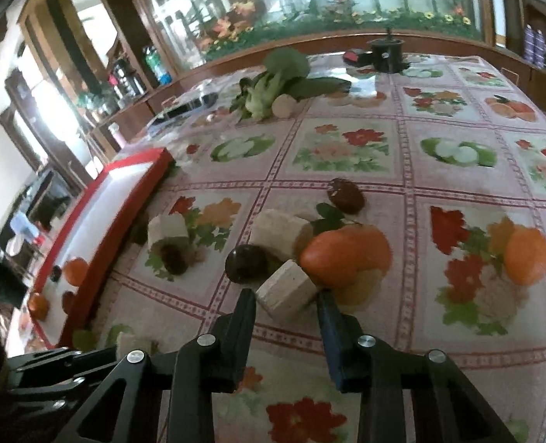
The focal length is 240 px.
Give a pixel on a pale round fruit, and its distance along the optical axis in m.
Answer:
(284, 106), 0.277 m

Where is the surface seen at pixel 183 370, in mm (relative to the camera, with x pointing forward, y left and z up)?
(60, 29, -46)

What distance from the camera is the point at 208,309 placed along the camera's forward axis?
154 millimetres

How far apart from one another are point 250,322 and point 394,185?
0.15 meters

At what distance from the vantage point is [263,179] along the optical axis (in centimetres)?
22.1

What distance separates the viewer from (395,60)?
303mm

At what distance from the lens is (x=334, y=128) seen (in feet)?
0.80

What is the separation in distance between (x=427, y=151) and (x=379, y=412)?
0.708 ft

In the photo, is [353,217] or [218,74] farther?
[218,74]

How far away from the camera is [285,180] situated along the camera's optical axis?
0.21 m

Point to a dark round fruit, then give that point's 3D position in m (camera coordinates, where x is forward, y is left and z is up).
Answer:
(247,265), at (0.144, 0.016, -0.027)

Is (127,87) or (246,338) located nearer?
(246,338)

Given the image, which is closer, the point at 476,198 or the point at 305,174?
the point at 476,198

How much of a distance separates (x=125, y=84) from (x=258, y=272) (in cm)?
197.5

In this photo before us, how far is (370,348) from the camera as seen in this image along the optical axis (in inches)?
2.75

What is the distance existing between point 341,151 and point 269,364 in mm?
188

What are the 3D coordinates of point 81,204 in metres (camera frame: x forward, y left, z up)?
(0.324, 0.343, 0.036)

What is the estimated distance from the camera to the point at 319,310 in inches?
4.11

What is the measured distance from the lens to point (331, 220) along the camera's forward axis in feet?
0.55
